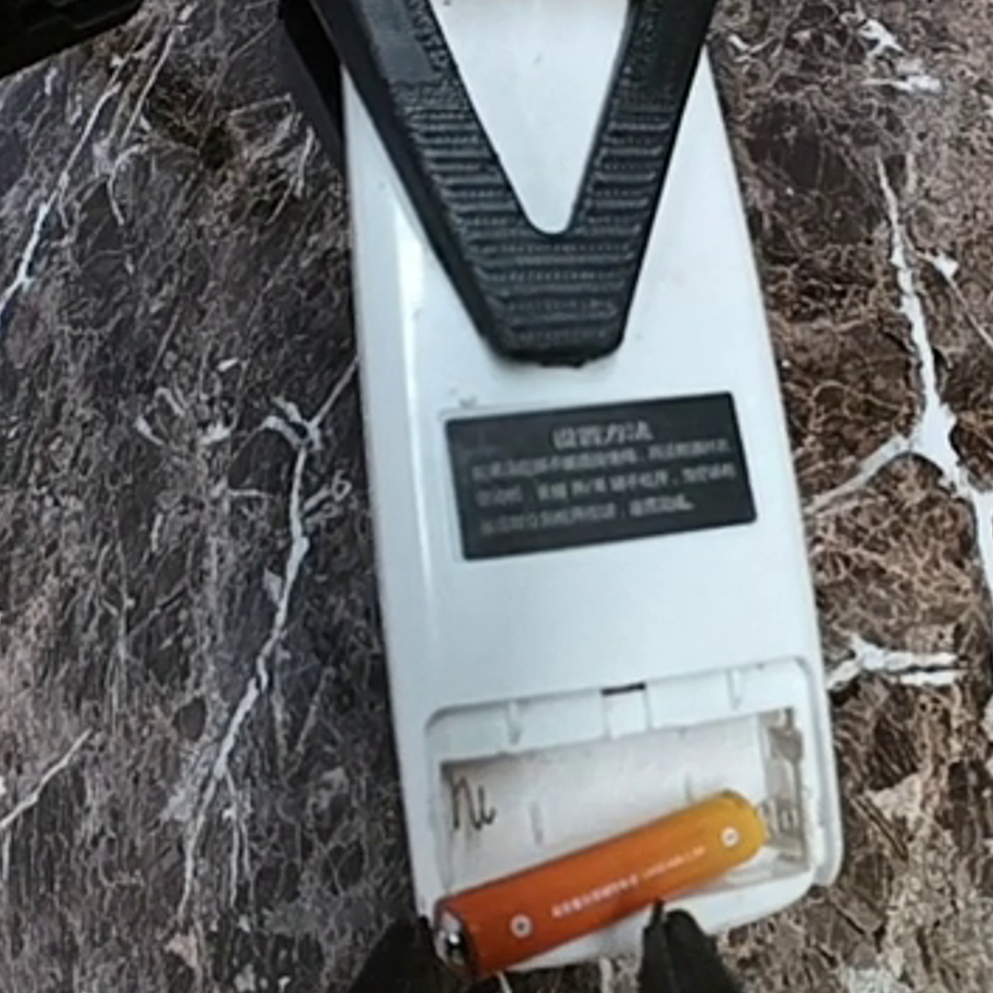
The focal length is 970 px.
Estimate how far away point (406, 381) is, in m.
0.112
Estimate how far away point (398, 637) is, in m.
0.108
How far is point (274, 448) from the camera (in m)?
0.361
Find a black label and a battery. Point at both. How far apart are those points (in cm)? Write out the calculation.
Black label: pixel (639, 468), depth ≈ 11.4 cm
Battery: pixel (516, 918), depth ≈ 9.8 cm
Gap across the image ≈ 5.2 cm
Depth gap = 11.4 - 9.8 = 1.6 cm
Distance = √(gap across the image² + depth gap²) = √(5.2² + 1.6²) = 5.4 cm
